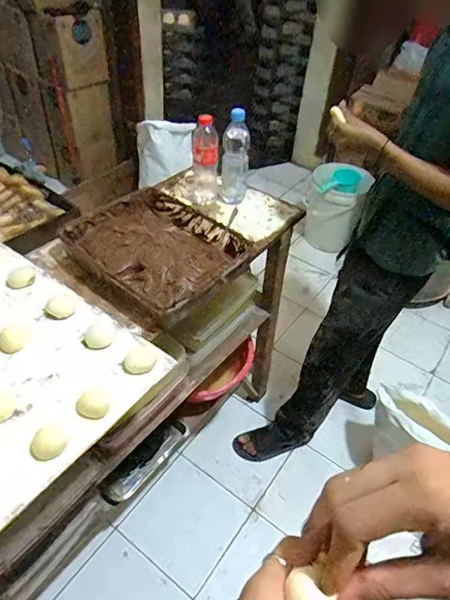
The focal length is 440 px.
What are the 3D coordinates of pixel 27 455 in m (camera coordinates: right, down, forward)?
(-0.301, 0.237, 0.665)

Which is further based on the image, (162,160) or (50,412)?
(162,160)

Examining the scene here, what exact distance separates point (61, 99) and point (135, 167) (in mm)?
559

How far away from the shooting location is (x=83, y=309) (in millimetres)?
883

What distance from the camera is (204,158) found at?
46.08 inches

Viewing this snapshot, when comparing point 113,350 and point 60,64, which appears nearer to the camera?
point 113,350

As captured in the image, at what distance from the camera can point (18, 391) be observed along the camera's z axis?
74.1 cm

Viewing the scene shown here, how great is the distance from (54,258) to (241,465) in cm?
86.0

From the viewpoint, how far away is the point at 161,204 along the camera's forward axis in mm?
1139

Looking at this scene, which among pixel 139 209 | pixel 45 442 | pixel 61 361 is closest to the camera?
pixel 45 442

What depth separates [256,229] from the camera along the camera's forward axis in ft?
3.771

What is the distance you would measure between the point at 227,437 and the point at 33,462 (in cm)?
82.2

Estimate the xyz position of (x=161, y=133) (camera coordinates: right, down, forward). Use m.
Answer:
(-0.346, -0.907, 2.376)

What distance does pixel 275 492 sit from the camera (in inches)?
54.10

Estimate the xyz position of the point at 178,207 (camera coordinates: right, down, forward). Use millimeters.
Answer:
(-119, -236, 1119)

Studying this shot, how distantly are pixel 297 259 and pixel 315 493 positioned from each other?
4.661 feet

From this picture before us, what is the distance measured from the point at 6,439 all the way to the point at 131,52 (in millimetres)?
2286

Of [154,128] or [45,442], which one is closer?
[45,442]

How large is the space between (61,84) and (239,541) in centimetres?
249.9

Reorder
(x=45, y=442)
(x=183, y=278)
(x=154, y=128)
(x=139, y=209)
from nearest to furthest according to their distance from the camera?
1. (x=45, y=442)
2. (x=183, y=278)
3. (x=139, y=209)
4. (x=154, y=128)

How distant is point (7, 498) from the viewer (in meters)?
0.620

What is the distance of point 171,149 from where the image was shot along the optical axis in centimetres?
242.3

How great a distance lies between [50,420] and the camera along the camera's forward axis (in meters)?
0.709
